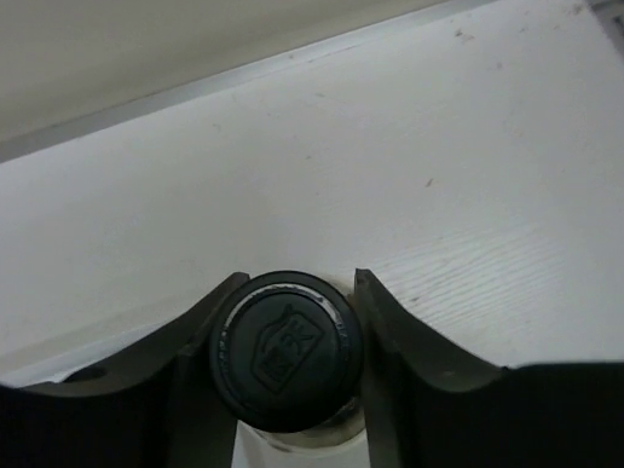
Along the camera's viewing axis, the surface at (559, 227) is 0.342m out.
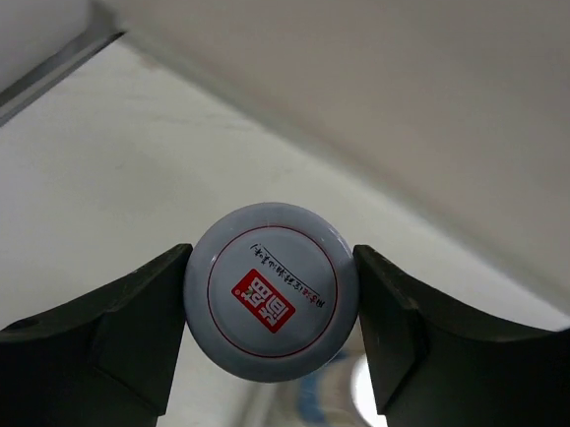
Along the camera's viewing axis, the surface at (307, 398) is 0.335m out.
